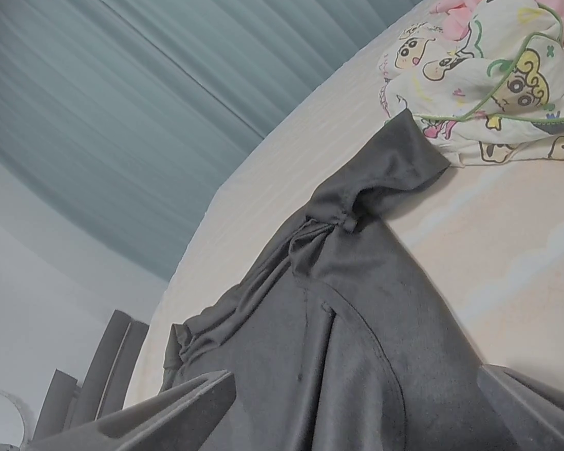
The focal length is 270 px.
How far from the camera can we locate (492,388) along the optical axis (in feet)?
0.199

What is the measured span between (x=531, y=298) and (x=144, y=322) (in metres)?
2.515

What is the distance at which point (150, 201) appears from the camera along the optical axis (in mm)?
1992

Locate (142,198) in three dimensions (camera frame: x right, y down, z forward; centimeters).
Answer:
(-106.6, -20.6, 197.7)

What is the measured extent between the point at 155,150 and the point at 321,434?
76.95 inches

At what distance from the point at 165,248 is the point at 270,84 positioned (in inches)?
61.09

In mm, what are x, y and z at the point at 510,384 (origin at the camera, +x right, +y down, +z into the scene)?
(68, 50, 53)

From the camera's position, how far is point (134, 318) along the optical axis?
2.073m

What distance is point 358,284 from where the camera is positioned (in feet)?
0.612

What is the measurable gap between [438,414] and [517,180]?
0.153 meters

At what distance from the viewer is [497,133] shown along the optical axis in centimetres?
13.6

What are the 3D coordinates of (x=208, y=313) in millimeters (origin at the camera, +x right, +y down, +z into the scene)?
(-114, 128, 393)

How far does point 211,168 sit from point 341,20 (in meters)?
1.202

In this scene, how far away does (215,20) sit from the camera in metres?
1.284

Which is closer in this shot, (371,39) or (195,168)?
(371,39)

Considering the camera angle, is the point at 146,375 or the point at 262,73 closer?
the point at 146,375

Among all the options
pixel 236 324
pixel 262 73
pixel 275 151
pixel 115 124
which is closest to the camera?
pixel 236 324

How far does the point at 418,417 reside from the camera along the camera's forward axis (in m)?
0.096

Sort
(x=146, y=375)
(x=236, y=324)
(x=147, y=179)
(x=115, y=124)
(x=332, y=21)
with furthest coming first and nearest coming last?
(x=147, y=179), (x=115, y=124), (x=332, y=21), (x=146, y=375), (x=236, y=324)

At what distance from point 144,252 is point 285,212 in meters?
2.224

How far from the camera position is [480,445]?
0.218ft

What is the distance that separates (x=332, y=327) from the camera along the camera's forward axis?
18.8 centimetres

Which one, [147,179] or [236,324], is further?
[147,179]
